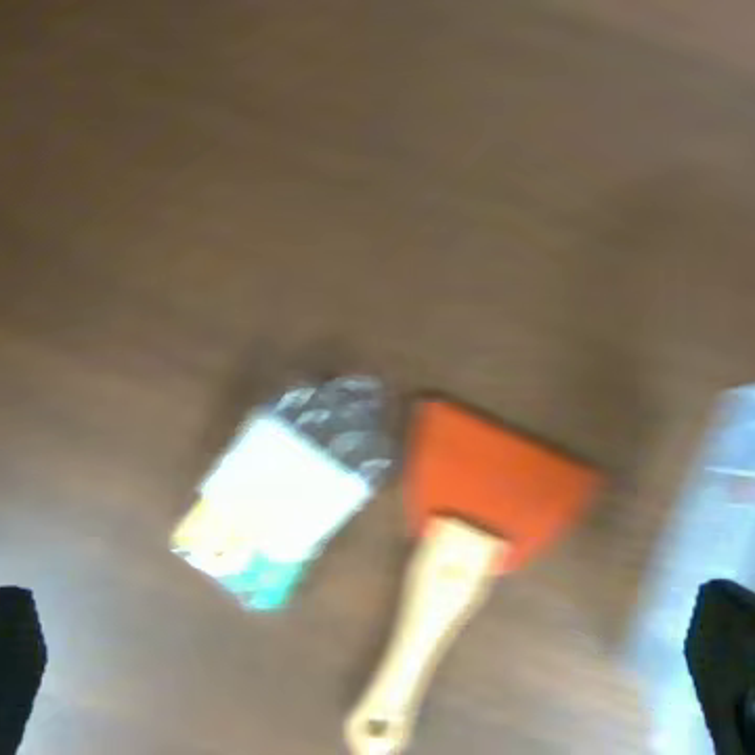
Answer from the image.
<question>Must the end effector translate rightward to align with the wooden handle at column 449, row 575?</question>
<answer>yep</answer>
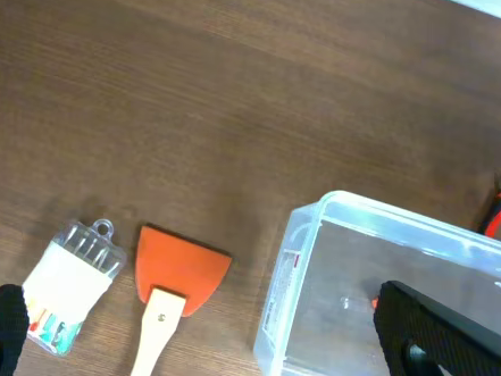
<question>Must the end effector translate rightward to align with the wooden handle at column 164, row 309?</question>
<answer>nope</answer>
